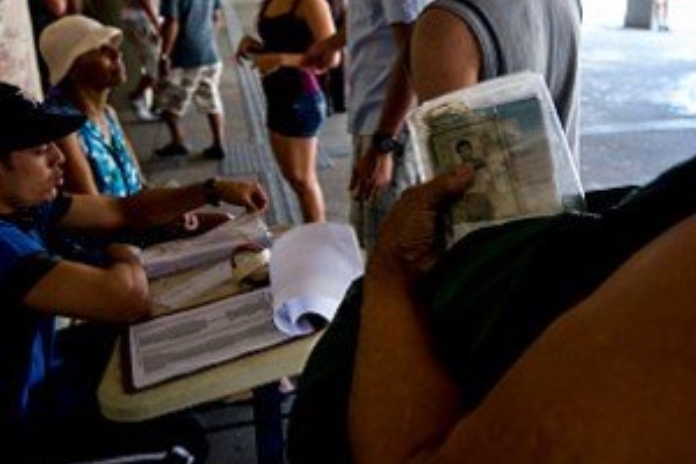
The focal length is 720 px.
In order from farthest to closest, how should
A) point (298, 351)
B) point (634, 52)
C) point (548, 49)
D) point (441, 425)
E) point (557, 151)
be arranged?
point (634, 52), point (548, 49), point (298, 351), point (557, 151), point (441, 425)

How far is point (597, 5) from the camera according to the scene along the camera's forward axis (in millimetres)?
19735

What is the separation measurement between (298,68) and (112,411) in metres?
2.55

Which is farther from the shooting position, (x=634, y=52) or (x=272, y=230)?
(x=634, y=52)

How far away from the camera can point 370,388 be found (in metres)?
0.73

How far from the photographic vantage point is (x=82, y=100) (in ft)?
8.98

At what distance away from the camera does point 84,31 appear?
272cm

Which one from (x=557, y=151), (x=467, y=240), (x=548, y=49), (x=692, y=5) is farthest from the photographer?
(x=692, y=5)

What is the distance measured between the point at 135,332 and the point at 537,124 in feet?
3.32

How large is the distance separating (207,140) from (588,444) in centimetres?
612

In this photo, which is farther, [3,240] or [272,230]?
[272,230]

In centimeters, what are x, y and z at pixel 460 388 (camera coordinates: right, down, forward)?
(11, 15, 70)

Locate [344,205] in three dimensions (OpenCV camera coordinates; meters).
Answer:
(-0.01, -0.18, 4.71)

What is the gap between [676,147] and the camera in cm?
574

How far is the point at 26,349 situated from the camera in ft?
5.34

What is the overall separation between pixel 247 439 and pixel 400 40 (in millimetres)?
1525

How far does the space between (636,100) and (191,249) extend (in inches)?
266

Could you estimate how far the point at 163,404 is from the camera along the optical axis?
1.34 m

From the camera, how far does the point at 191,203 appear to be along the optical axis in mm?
2262

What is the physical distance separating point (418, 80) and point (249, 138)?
487 cm

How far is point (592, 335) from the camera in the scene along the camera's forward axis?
0.52 m

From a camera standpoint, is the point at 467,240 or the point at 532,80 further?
the point at 532,80

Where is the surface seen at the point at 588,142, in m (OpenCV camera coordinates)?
(2.06, -0.76, 5.90)
